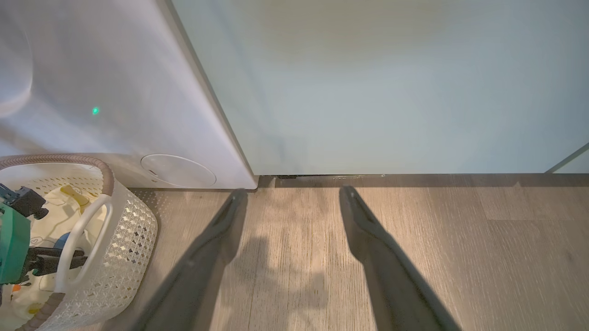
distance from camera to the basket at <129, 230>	31 cm
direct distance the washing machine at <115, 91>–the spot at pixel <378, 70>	24 cm
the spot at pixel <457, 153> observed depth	27 cm
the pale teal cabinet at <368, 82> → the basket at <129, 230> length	36 cm
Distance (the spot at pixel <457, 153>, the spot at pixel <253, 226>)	32 cm
